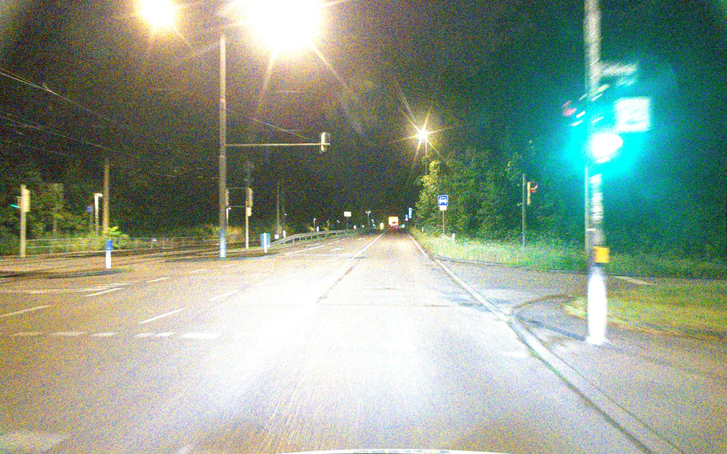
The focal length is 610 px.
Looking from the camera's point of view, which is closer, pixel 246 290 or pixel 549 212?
pixel 246 290

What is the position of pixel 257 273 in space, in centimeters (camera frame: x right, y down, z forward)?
(-371, 157, 2019)

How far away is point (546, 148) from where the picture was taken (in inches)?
1220

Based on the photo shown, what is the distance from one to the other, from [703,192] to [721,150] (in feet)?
9.44

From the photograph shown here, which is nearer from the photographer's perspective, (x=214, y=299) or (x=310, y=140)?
(x=214, y=299)

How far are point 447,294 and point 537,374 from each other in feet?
25.8

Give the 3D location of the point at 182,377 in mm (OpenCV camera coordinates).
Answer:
(-1903, 1496, 6218)

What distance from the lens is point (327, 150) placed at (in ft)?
98.4

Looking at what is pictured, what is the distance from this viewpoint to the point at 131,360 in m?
6.99

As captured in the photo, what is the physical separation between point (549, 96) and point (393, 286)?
108 ft

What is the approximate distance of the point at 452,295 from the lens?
556 inches

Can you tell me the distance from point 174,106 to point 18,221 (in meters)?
26.5

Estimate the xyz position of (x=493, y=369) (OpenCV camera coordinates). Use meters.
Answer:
(1.38, 1.55, 6.81)

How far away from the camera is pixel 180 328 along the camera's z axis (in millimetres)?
9287

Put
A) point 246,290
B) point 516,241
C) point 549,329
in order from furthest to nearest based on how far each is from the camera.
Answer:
point 516,241 > point 246,290 > point 549,329

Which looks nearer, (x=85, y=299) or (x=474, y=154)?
(x=85, y=299)

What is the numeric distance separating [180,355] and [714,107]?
28.9 meters

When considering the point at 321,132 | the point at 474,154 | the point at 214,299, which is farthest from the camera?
the point at 474,154

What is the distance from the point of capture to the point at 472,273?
2034 cm

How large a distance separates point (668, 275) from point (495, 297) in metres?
11.9

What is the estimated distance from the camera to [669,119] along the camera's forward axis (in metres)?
29.6

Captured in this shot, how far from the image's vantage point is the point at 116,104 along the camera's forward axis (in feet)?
167

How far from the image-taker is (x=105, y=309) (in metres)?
12.0
